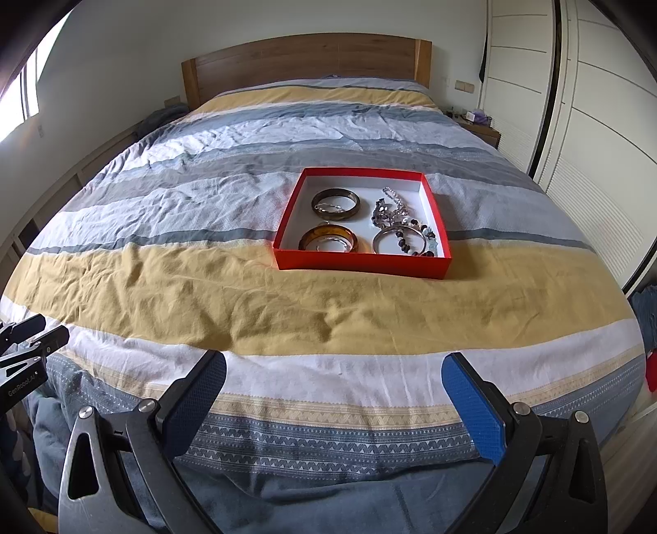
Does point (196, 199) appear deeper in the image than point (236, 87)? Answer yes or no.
no
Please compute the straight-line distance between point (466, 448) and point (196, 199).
~55.4 cm
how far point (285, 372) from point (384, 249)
~19.9 cm
